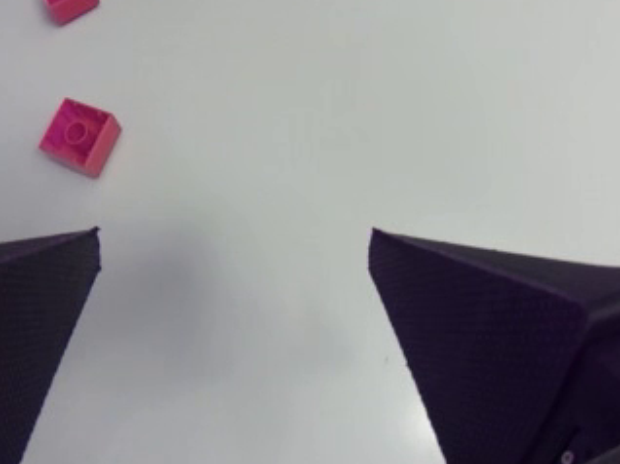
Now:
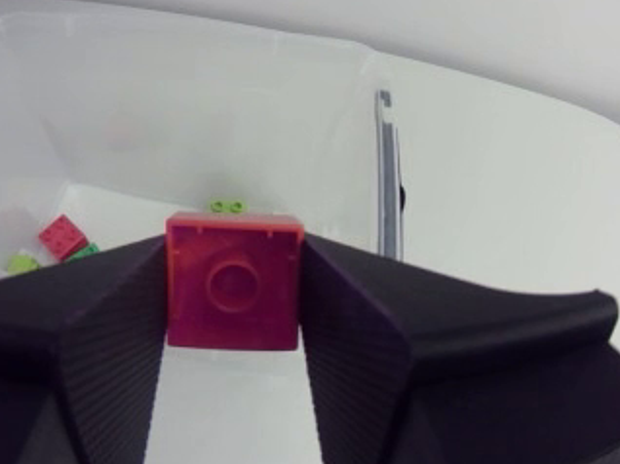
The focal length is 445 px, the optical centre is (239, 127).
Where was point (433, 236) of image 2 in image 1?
out of view
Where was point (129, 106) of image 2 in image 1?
out of view
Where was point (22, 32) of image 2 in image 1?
out of view
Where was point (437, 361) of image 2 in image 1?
on the gripper
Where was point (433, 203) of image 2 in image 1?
out of view
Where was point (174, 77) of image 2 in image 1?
out of view
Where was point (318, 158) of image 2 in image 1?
out of view
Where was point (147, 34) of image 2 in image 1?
out of view
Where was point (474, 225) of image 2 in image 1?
out of view
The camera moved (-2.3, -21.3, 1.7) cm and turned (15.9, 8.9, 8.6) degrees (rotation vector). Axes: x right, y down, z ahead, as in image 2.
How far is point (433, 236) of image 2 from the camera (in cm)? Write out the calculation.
In image 1: out of view, so can't triangulate
Estimated depth ≈ 36.9 cm
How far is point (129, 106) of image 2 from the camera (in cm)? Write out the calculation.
In image 1: out of view, so can't triangulate
Estimated depth ≈ 32.3 cm
